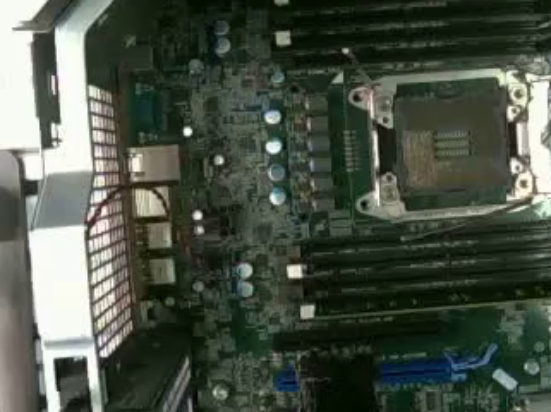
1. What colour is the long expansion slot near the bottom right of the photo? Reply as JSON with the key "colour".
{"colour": "blue"}
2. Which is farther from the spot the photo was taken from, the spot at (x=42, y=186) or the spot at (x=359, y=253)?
The spot at (x=359, y=253) is the farther one.
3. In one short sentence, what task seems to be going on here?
Someone or something seems to be working on the inside of an open computer.
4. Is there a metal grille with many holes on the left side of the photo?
Yes, there is.
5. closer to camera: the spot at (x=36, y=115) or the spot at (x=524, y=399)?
the spot at (x=36, y=115)
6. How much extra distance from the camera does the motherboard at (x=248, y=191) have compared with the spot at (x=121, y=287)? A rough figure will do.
Something like 5 cm.
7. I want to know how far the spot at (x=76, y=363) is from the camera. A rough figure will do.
Depth: 21 cm.
